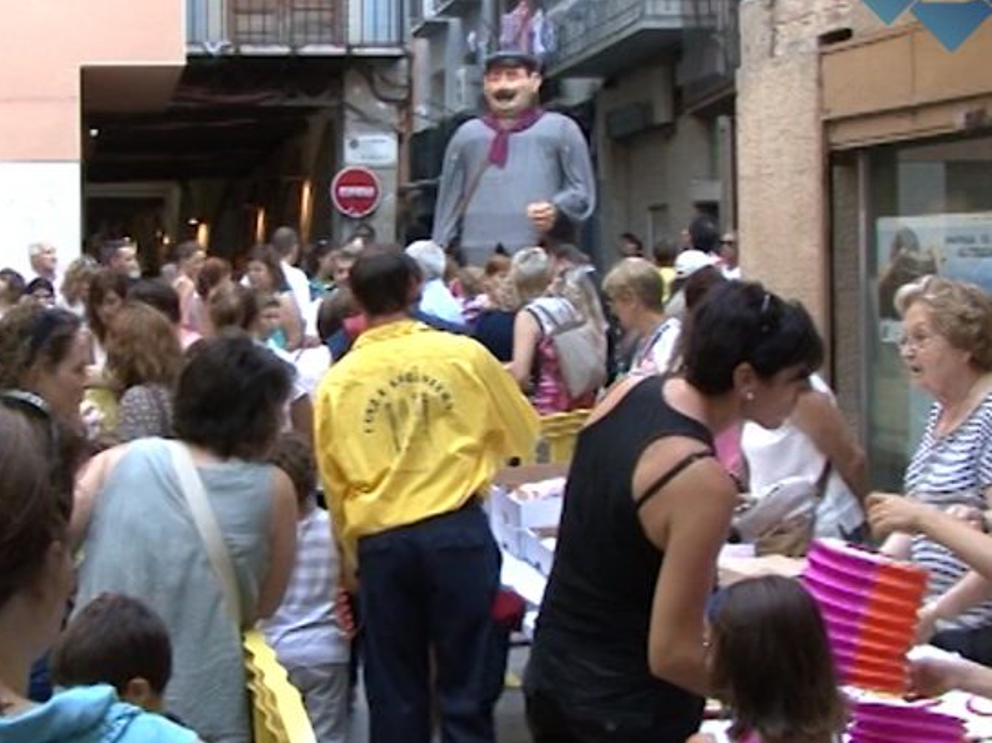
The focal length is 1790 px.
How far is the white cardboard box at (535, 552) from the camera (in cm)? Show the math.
Edges: (522, 528), (545, 578)
True size ~ 19.8 cm
Size in the image = sqrt((545 - 522)**2 + (578 - 528)**2) = 55 px
Distance from the camera = focal length * true size / size in the image = 1790 * 19.8 / 55 = 644.4 cm
